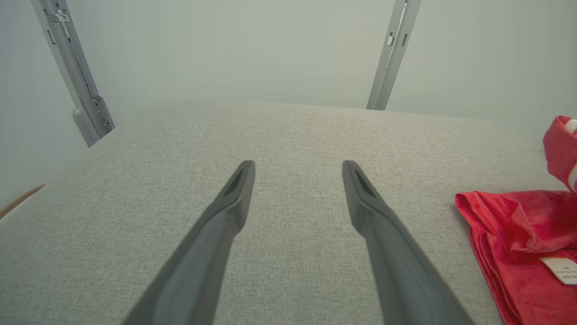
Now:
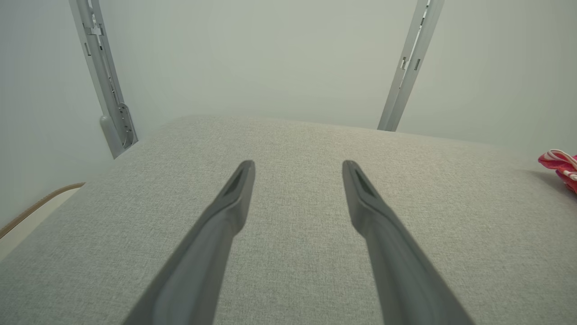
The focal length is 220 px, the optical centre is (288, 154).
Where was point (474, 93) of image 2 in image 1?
[462, 68]
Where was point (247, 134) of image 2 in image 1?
[226, 119]
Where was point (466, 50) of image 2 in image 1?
[453, 23]
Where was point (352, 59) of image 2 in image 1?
[337, 36]
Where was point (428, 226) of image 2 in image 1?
[418, 204]
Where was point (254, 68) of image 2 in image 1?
[234, 51]
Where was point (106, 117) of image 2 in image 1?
[79, 110]
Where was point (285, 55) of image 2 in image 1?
[266, 35]
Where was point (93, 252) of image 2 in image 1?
[52, 253]
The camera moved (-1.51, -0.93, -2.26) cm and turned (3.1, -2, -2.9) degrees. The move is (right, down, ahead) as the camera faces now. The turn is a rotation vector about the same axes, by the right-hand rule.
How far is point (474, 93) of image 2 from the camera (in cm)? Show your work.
Same point in image 1: (462, 68)
Lens distortion: small
With the camera's turn undone = (462, 68) rotated by (-3.1, 2, 2.9) degrees = (475, 88)
Shift in y = 88 - 93 = -5 px, too small to triangulate
Estimated depth ≈ 72.9 cm
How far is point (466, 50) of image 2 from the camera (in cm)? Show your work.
Same point in image 1: (453, 23)
Lens distortion: too large to triangulate
Estimated depth ≈ 66.5 cm
